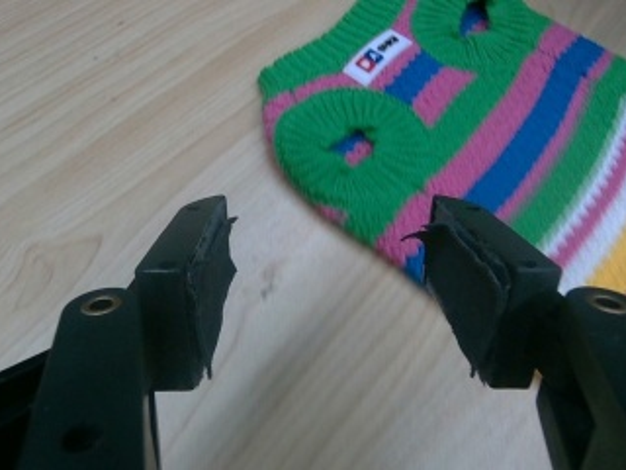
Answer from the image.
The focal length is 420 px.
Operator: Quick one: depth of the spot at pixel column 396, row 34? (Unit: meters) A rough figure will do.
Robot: ~0.21 meters
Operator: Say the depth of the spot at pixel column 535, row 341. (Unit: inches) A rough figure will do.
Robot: ~3 inches
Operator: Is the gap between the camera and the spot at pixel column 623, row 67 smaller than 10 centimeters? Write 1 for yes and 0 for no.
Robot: 0
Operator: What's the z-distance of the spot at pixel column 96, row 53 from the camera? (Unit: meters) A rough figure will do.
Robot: ~0.21 meters
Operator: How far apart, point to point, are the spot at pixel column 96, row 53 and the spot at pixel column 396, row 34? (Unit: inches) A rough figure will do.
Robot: ~6 inches
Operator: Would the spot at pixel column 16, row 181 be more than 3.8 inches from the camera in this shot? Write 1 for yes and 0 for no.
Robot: 1
